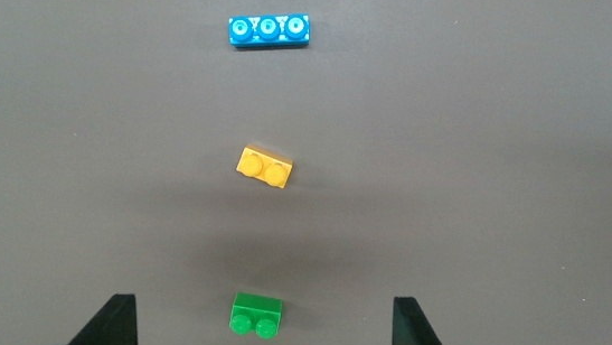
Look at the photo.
On which side of the gripper does the green two-stud brick located at (255, 315) appear in the picture, right or left?
A) left
B) right
A
moving the gripper 75 centimetres forward: do the fingertips end up past the green two-stud brick located at (255, 315)?
A) Yes
B) No
A
Which vertical direction in the frame gets the yellow block located at (264, 167) over to the green two-stud brick located at (255, 315)?
A) up
B) down
B
Imagine sliding the green two-stud brick located at (255, 315) to where the blue three-stud brick located at (270, 30) is: how far left/right, up/down and forward/back does it go, by the camera's axes?
A) 2.1 centimetres right, 34.7 centimetres up and 4.9 centimetres back
B) 2.1 centimetres left, 34.7 centimetres up and 4.9 centimetres back
C) 2.1 centimetres left, 34.7 centimetres down and 4.9 centimetres back
D) 2.1 centimetres right, 34.7 centimetres down and 4.9 centimetres back
A
Is a 58 centimetres forward movement of the gripper going to overshoot the yellow block located at (264, 167) with the fingertips?
A) No
B) Yes
B
